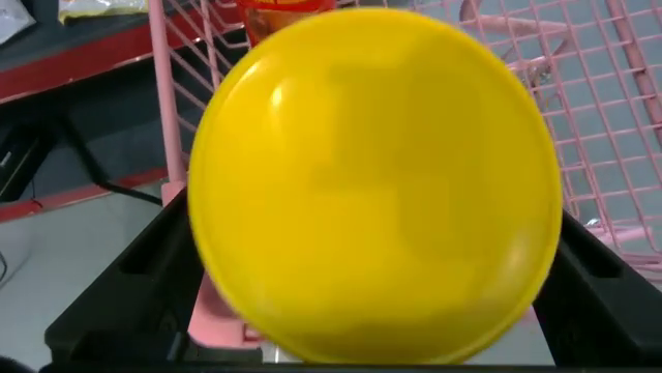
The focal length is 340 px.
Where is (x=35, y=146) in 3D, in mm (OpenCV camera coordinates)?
(-789, -121, 909)

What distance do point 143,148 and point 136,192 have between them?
0.421 ft

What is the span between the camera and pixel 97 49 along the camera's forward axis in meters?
0.468

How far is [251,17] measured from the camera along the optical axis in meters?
0.202

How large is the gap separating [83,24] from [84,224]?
75.7 cm

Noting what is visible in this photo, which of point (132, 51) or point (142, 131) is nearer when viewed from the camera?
point (132, 51)

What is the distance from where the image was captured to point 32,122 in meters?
0.925

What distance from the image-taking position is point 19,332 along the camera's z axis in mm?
1037

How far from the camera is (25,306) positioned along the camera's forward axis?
3.402 feet

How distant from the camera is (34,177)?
0.934m

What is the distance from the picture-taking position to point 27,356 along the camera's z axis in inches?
40.58

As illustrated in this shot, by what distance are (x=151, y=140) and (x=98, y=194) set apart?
236 mm

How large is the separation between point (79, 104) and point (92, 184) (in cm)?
22.5

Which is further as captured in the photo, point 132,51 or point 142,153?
point 142,153

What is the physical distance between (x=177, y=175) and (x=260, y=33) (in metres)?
0.102

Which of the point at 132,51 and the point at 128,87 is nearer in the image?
the point at 132,51

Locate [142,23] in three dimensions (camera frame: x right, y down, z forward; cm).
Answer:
(-24.8, -22.3, 44.7)

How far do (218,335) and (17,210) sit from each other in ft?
3.806

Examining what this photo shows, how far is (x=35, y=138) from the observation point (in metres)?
0.912

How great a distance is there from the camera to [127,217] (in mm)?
993

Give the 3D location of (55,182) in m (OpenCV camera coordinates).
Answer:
(-0.749, -0.024, 0.925)
